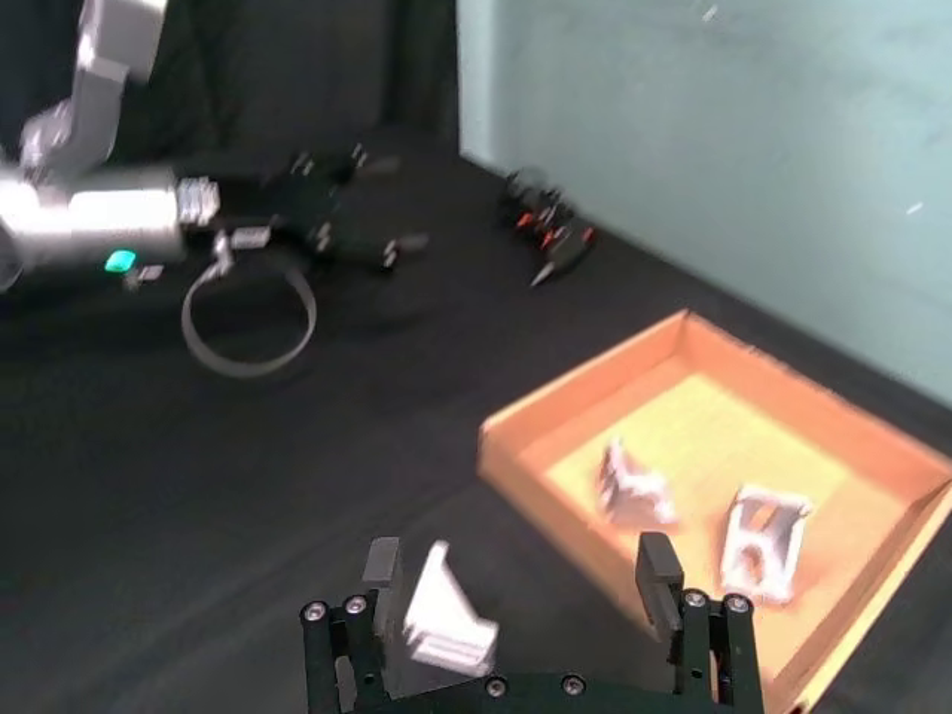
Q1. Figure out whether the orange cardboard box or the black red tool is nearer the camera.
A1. The orange cardboard box.

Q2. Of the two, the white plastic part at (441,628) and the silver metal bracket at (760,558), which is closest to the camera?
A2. The white plastic part.

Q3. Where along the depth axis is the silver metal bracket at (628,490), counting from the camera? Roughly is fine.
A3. About 12 in.

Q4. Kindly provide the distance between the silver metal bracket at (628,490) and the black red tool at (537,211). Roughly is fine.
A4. About 14 in.

